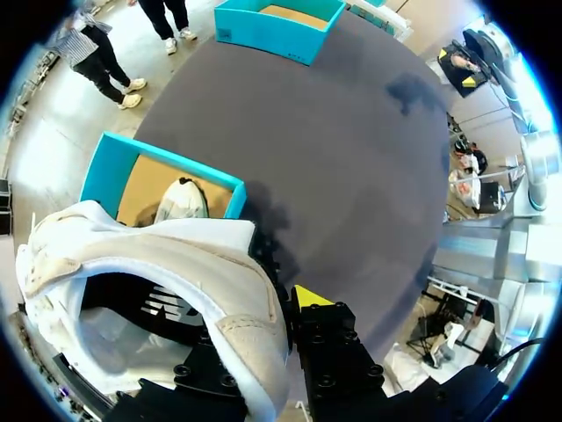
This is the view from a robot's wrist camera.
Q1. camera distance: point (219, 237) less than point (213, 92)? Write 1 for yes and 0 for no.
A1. 1

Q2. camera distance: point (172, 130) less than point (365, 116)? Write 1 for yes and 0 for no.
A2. 1

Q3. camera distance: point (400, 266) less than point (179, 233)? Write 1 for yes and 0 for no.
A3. 0

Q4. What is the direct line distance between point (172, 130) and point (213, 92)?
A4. roughly 13.6 cm

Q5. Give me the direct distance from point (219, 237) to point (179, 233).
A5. roughly 2.6 cm

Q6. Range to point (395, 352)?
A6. roughly 77.1 cm

